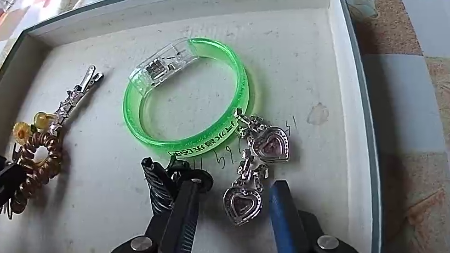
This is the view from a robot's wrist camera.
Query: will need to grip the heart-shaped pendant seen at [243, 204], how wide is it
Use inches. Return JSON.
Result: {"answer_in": 0.7}
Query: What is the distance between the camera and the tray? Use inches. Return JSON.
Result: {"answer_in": 7.2}
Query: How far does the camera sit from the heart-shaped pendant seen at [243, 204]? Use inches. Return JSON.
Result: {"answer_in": 5.1}
